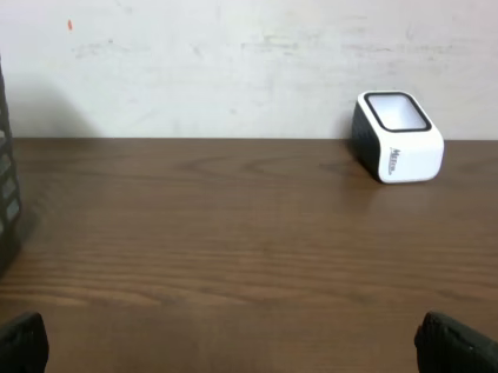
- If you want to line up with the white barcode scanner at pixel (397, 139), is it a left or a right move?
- Right
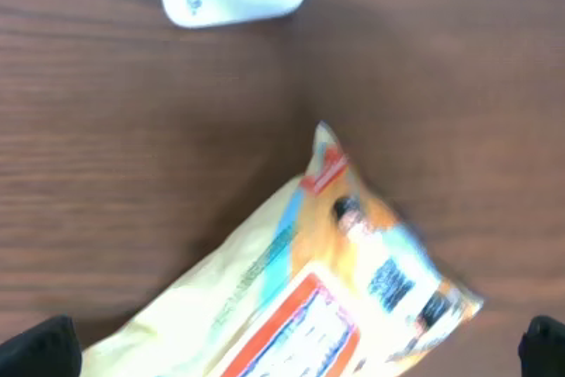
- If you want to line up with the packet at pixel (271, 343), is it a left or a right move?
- Left
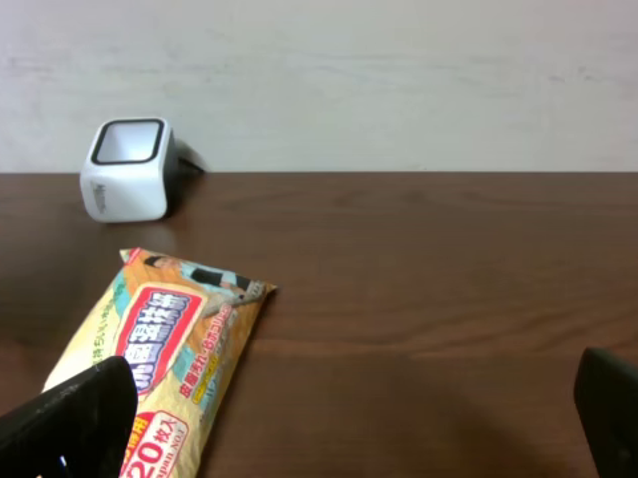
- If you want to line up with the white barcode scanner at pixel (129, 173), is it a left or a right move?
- Left
